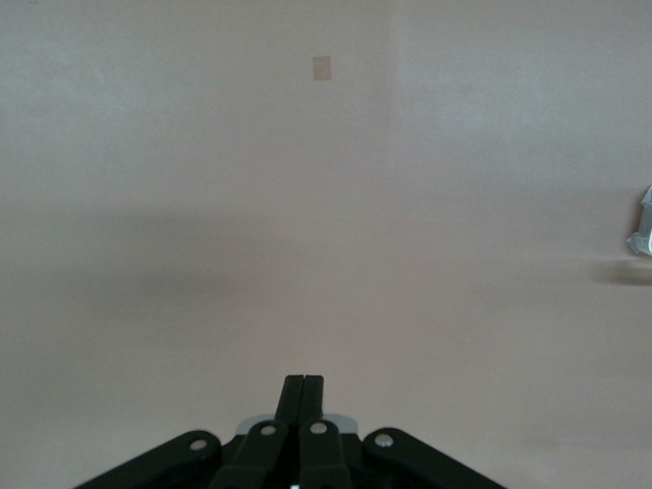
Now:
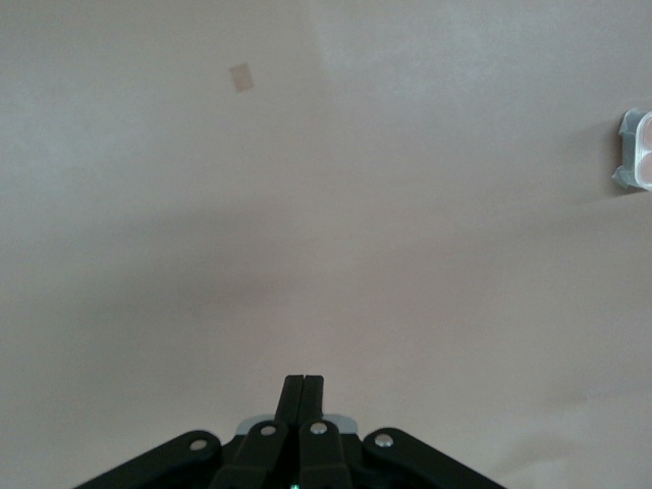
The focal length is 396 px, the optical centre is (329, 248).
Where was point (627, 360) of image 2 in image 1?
[604, 415]
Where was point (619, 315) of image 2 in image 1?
[606, 370]
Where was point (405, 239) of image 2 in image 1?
[431, 253]
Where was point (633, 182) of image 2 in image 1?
[645, 249]
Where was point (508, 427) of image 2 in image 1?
[482, 456]
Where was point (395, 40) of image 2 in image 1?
[467, 70]
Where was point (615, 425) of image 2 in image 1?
[580, 476]
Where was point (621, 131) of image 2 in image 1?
[644, 201]
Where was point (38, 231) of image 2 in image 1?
[88, 162]
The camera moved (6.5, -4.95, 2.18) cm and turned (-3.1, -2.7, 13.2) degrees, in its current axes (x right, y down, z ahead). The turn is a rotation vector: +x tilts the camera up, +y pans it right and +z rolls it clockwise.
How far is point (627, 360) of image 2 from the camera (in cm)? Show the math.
Match in image 1: (604, 415)
Lens distortion: small
Without the rotation = (604, 415) rotated by (3.1, 2.7, -13.2) degrees = (657, 326)
Parallax in y = 326 - 360 = -34 px
Pixels from centre = 326 - 248 = 78 px
Depth = (focal length * move down - pixels from centre * move ahead) / parallax = (396 * (-4.95) - 78 * 2.18) / (-34) = (-1960.2 - 170.04) / (-34) = -2130.24 / (-34) = 62.7 cm
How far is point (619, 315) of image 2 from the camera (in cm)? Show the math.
Match in image 1: (606, 370)
Lens distortion: small
Without the rotation = (606, 370) rotated by (3.1, 2.7, -13.2) degrees = (650, 281)
Parallax in y = 281 - 315 = -34 px
Pixels from centre = 281 - 248 = 33 px
Depth = (focal length * move down - pixels from centre * move ahead) / parallax = (396 * (-4.95) - 33 * 2.18) / (-34) = (-1960.2 - 71.94) / (-34) = -2032.14 / (-34) = 59.8 cm
